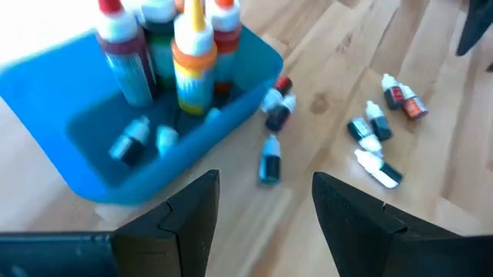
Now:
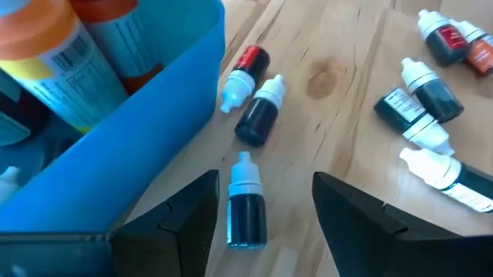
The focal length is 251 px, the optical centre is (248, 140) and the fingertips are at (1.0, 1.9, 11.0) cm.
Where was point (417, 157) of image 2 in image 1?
[363, 155]
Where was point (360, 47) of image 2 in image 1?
[345, 88]
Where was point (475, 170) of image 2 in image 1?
[391, 166]
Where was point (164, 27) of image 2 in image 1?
[243, 59]
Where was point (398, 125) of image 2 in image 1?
[357, 136]
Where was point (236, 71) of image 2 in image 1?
[273, 89]
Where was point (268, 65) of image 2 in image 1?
[291, 89]
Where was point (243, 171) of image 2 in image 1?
[271, 144]
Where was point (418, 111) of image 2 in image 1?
[369, 132]
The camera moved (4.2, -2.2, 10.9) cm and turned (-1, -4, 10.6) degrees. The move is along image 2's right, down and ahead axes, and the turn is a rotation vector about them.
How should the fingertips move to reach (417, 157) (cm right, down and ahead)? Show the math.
In image 1: (363, 155)
Lens distortion: small
Without the rotation = (363, 155) rotated by (1, 4, -10.6) degrees = (385, 127)
Parallax in x = 385 - 417 = -32 px
Pixels from centre = 385 - 248 = 137 px
Depth = (focal length * move right - pixels from centre * move ahead) / parallax = (251 * 4.2 - 137 * 10.9) / (-32) = (1054.2 - 1493.3) / (-32) = -439.1 / (-32) = 13.7 cm
Right of the camera ~ 9.4 cm
Down from the camera ~ 0.9 cm
Offset = (right, down, depth) - fingertips = (9.4, 0.9, 13.7) - (1.0, 1.9, 11.0) = (8.4, -1.0, 2.7) cm
Between the fingers? no
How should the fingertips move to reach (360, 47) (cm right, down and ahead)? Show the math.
In image 1: (345, 88)
Lens distortion: small
Without the rotation = (345, 88) rotated by (1, 4, -10.6) degrees = (354, 63)
Parallax in y = 63 - 47 = 16 px
Pixels from centre = 63 - 140 = -77 px
Depth = (focal length * move down - pixels from centre * move ahead) / parallax = (251 * (-2.2) - (-77) * 10.9) / 16 = (-552.2 - (-839.3)) / 16 = 287.1 / 16 = 17.9 cm
Right of the camera ~ 8.1 cm
Down from the camera ~ -6.8 cm
Offset = (right, down, depth) - fingertips = (8.1, -6.8, 17.9) - (1.0, 1.9, 11.0) = (7.1, -8.7, 6.9) cm
Between the fingers? no
